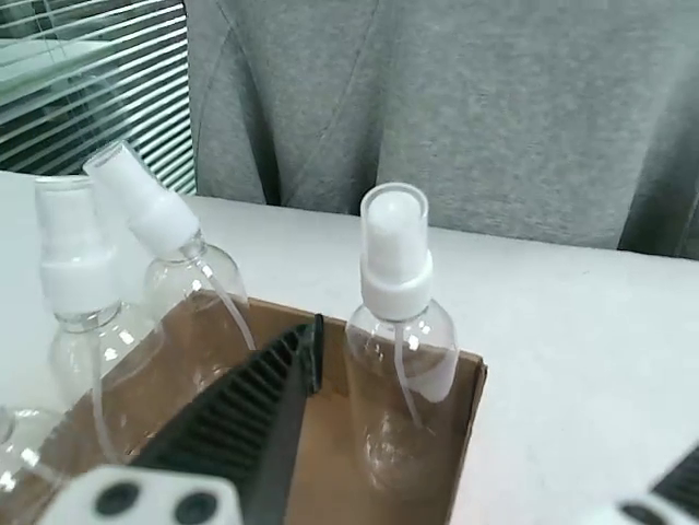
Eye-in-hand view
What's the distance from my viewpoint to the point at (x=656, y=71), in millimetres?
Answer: 334 mm, roughly.
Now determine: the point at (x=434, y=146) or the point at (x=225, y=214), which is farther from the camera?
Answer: The point at (x=225, y=214) is the farther one.
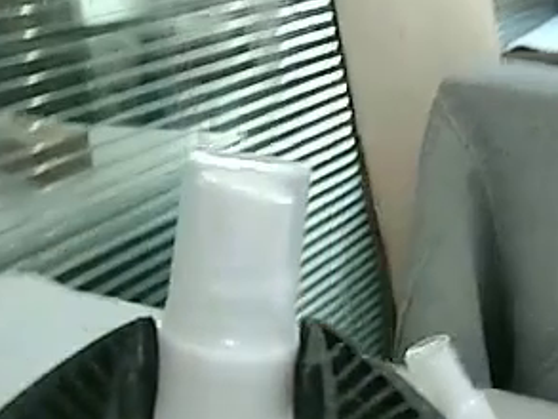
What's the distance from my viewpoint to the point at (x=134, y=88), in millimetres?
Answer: 951 mm, roughly.
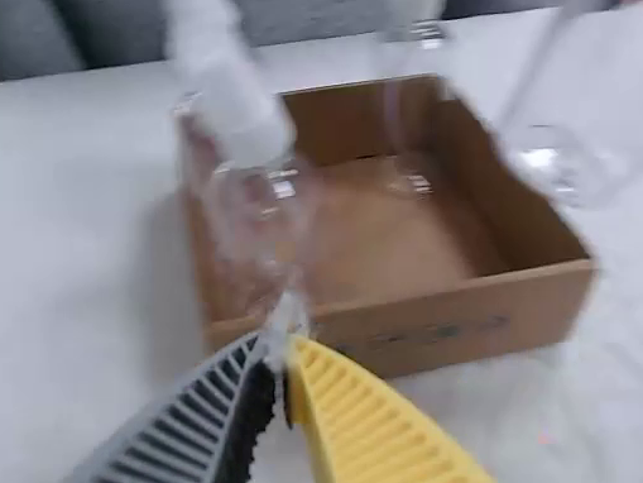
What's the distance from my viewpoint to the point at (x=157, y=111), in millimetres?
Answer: 461 mm, roughly.
